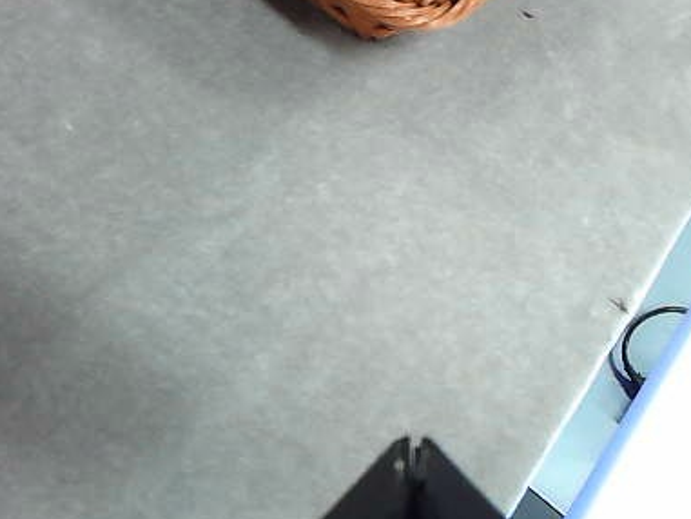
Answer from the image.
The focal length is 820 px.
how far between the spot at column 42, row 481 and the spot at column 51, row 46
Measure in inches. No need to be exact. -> It comes to 7 inches.
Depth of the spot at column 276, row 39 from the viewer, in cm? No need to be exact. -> Depth: 39 centimetres.
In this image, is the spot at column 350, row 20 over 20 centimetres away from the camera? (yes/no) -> yes
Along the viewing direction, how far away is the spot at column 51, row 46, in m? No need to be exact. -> I'd estimate 0.36 metres.
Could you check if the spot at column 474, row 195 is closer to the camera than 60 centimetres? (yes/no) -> yes
